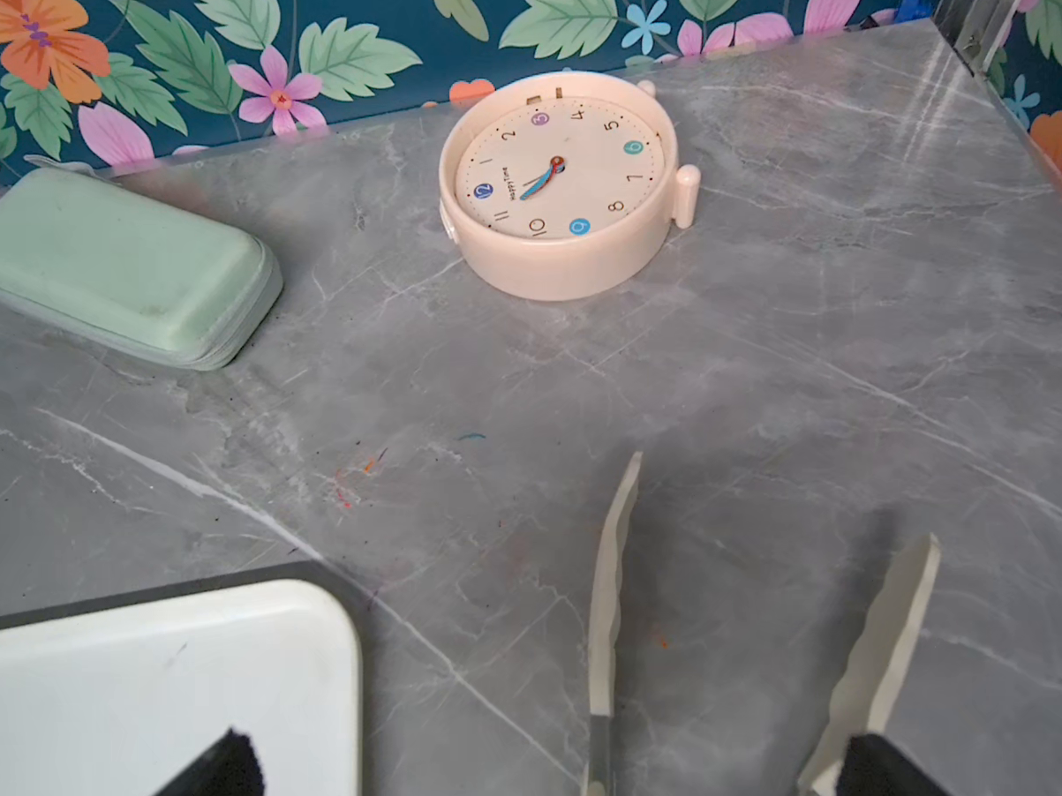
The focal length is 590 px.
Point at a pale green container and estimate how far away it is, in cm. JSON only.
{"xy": [102, 261], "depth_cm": 29.9}
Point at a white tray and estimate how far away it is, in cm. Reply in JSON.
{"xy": [3, 743], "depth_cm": 23.5}
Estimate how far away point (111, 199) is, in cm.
31.8
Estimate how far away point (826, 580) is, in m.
0.23
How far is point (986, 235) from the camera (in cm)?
29.8
